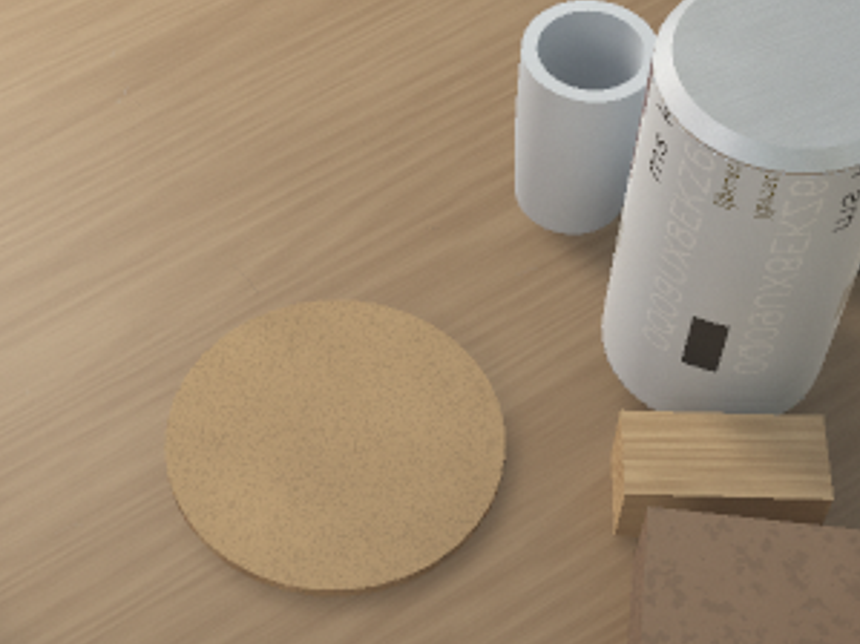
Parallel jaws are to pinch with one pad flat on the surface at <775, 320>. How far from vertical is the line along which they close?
90°
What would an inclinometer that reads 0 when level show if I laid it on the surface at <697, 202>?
90°
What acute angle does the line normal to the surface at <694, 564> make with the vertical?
0°
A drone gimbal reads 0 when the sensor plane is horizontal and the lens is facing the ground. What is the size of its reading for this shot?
35°
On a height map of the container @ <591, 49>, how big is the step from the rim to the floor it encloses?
5.9 centimeters
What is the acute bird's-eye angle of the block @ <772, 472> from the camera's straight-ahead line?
89°
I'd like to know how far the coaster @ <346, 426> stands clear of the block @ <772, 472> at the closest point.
3.1 centimeters
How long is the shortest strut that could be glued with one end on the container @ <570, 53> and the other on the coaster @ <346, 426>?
5.3 centimeters
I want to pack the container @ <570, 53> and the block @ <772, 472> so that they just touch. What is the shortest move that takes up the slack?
7.9 centimeters
